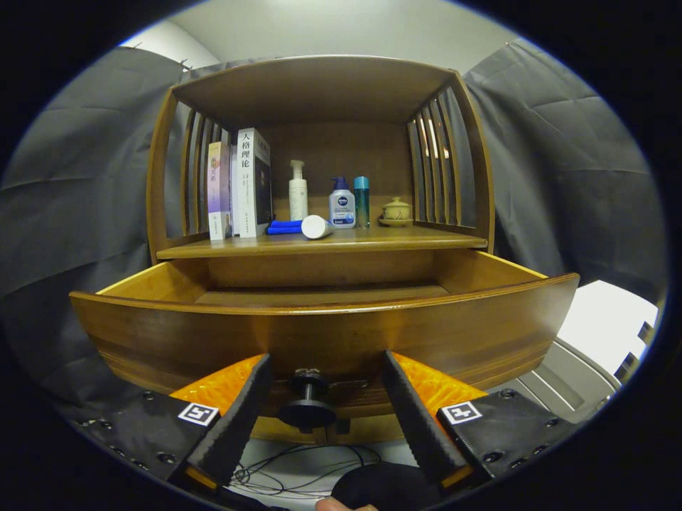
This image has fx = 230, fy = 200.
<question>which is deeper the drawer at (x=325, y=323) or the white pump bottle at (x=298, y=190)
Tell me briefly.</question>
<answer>Probably the white pump bottle.</answer>
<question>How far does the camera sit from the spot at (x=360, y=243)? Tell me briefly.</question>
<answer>About 30.4 centimetres.</answer>
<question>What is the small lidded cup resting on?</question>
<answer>The lidded cup is resting on a saucer on the wooden shelf.</answer>
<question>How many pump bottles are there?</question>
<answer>There are two pump bottles.</answer>
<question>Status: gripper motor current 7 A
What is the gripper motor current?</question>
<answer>The gripper motor current is 7 A.</answer>
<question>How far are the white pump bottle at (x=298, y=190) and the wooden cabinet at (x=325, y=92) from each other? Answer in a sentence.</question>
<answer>My estimate is 28.3 centimetres.</answer>
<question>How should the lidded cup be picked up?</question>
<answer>Gently, keeping it upright and the lid on.</answer>
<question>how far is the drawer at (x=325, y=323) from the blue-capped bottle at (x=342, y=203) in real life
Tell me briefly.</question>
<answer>Best guess: 43.9 centimetres.</answer>
